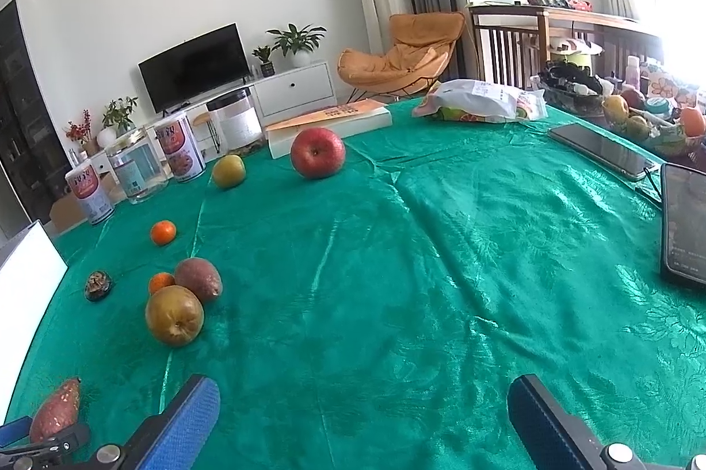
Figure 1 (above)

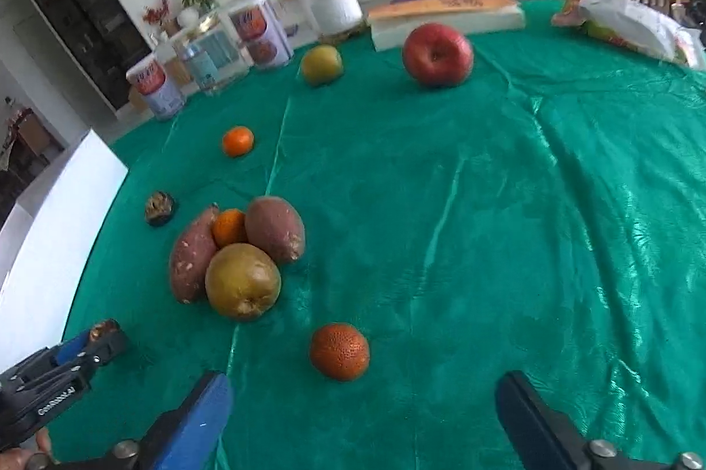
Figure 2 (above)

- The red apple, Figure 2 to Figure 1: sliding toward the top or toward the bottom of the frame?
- toward the bottom
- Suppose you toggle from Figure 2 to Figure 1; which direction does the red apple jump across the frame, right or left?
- left
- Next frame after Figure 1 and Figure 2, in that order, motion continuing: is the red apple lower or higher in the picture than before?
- higher
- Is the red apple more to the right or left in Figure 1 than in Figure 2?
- left
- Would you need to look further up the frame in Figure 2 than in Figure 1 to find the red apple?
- yes
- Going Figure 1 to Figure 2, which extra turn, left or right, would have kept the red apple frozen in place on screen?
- right
